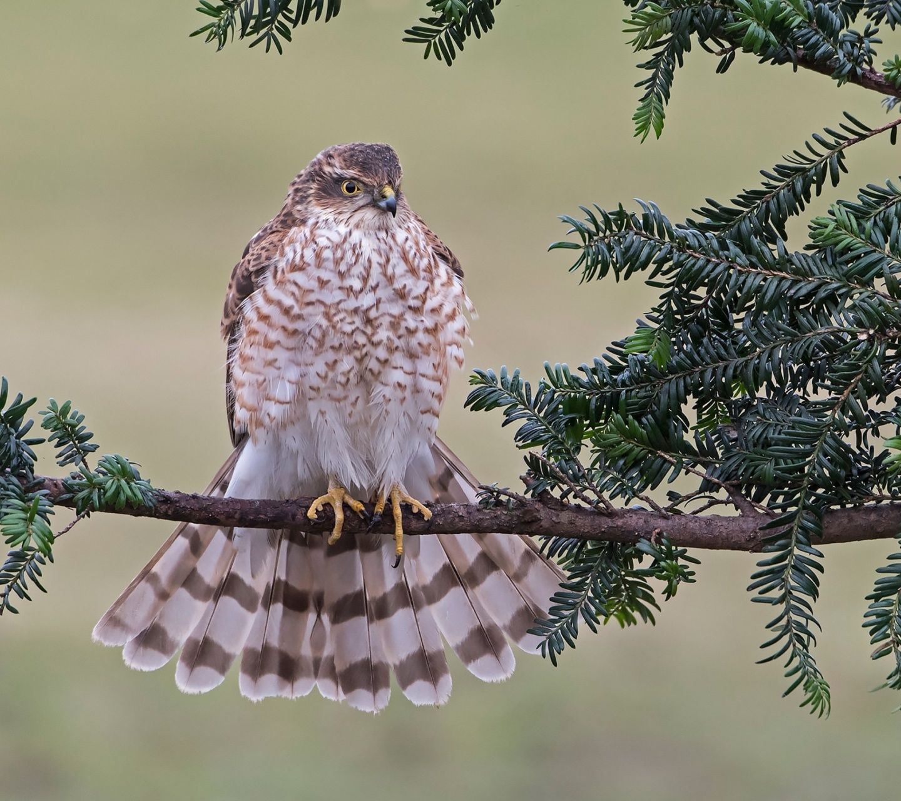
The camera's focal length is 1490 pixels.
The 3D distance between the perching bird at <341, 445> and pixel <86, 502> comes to 25 cm.
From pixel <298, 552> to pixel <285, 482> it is 4 cm.
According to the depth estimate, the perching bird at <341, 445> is 83 cm from the camera.
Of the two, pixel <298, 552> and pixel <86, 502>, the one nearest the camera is pixel <86, 502>.
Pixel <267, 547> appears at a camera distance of 87 cm.
